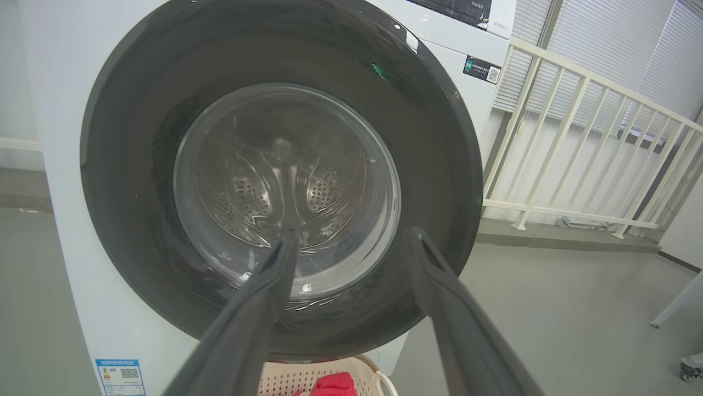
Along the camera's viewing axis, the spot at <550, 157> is 151 cm out.
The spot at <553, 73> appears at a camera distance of 134 cm.
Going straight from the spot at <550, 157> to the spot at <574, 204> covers 45 cm.
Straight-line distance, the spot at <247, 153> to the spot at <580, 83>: 176 cm.
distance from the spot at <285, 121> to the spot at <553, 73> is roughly 161 cm
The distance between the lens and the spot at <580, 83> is 135 cm.
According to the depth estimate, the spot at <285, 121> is 36 cm from the camera.
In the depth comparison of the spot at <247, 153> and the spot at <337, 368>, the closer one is the spot at <247, 153>.
